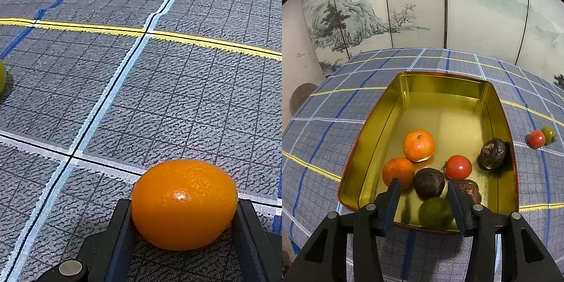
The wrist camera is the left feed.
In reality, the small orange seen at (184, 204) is 3.7 cm wide.
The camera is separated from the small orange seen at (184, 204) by 9.9 cm.
